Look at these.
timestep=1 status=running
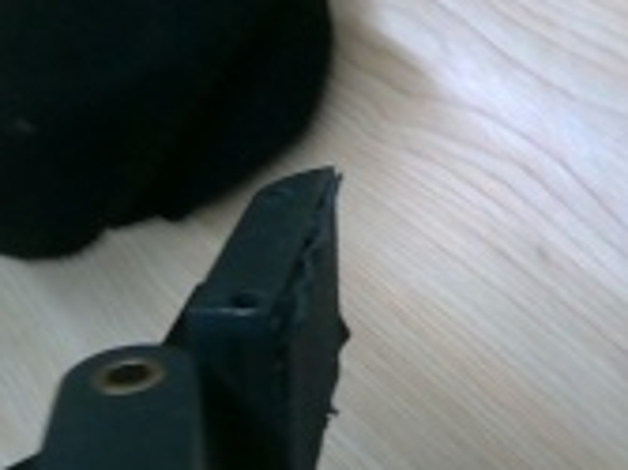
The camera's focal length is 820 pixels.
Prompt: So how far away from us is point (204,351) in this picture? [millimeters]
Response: Estimated at 70 millimeters.

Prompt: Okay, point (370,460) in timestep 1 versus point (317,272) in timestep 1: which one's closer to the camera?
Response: Point (317,272) in timestep 1 is closer.

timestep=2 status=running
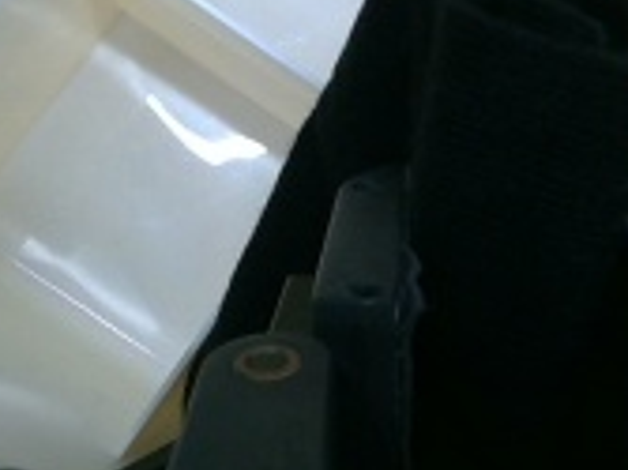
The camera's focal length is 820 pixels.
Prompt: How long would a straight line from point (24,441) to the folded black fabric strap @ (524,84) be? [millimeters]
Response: I'd say 80 millimeters.

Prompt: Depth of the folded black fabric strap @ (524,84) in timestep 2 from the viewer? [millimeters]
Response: 75 millimeters.

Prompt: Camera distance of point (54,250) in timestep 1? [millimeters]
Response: 192 millimeters.

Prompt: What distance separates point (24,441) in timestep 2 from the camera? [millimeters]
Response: I'd say 114 millimeters.

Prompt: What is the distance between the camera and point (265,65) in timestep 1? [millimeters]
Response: About 186 millimeters from the camera.

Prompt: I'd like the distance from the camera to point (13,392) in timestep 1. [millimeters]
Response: It's 201 millimeters away.

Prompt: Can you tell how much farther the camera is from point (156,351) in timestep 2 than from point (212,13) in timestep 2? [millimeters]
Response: 43 millimeters more distance.

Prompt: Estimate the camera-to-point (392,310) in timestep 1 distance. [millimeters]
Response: About 168 millimeters.

